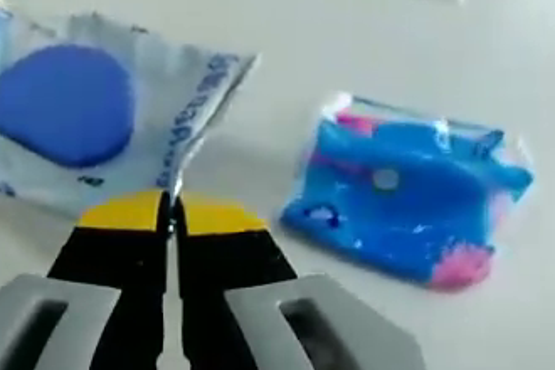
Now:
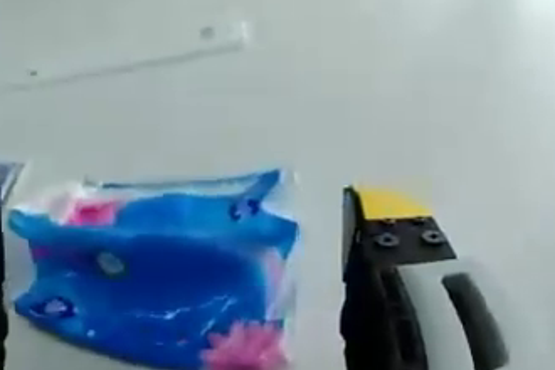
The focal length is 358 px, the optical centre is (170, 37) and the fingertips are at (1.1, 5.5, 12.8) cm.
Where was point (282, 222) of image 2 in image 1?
[523, 172]
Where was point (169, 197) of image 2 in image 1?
[421, 126]
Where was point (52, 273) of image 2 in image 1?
[324, 182]
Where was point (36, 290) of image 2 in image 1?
[306, 197]
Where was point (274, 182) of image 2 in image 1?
[500, 139]
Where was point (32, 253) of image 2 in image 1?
[311, 160]
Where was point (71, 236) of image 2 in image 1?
[366, 149]
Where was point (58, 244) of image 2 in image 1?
[349, 156]
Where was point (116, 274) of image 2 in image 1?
[388, 190]
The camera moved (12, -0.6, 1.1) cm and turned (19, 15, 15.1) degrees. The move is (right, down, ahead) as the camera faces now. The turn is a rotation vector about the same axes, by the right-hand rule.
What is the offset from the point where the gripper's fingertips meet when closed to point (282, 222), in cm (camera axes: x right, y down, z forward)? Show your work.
Match in image 1: (523, 172)
Lens distortion: too large to triangulate
Estimated depth ≈ 11.1 cm
Right of the camera ≈ 4.0 cm
Down from the camera ≈ 6.6 cm
Offset = (right, down, depth) - fingertips = (4.0, 6.6, 11.1) - (1.1, 5.5, 12.8) = (2.9, 1.1, -1.7) cm
Between the fingers? maybe
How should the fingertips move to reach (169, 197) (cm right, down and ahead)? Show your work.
Match in image 1: (421, 126)
Lens distortion: too large to triangulate
Estimated depth ≈ 17.5 cm
Right of the camera ≈ -0.1 cm
Down from the camera ≈ 8.5 cm
Offset = (right, down, depth) - fingertips = (-0.1, 8.5, 17.5) - (1.1, 5.5, 12.8) = (-1.2, 3.0, 4.7) cm
Between the fingers? no
